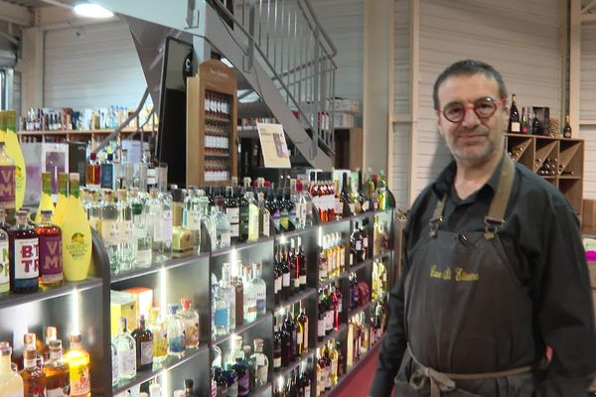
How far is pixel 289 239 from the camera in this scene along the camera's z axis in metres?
3.90

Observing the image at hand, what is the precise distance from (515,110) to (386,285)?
10.0 ft

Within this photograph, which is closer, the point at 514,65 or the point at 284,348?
the point at 284,348

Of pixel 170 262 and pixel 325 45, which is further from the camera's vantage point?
pixel 325 45

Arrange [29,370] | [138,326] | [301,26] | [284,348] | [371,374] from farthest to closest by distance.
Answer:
[301,26], [371,374], [284,348], [138,326], [29,370]

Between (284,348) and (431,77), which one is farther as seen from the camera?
(431,77)

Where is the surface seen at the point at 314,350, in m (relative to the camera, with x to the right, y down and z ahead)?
(0.12, 1.14, 4.04)

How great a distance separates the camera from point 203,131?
3834 mm

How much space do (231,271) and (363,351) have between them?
8.14 feet

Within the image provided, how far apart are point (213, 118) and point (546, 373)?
299 centimetres

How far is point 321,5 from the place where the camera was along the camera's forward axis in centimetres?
812

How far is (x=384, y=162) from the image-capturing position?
24.6 ft

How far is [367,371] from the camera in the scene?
5.02m

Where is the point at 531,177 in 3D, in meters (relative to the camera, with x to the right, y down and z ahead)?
(0.77, -0.07, 1.78)

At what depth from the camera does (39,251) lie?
70.4 inches

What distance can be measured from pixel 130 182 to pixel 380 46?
5711 mm

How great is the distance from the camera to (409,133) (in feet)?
24.2

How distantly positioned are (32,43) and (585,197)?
10.3 m

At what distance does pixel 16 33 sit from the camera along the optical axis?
1064 cm

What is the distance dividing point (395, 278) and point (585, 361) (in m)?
4.79

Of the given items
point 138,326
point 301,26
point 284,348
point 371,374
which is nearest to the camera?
point 138,326

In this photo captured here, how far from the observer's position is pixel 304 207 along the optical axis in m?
3.86

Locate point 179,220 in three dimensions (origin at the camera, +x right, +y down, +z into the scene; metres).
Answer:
(-0.58, 0.11, 2.63)
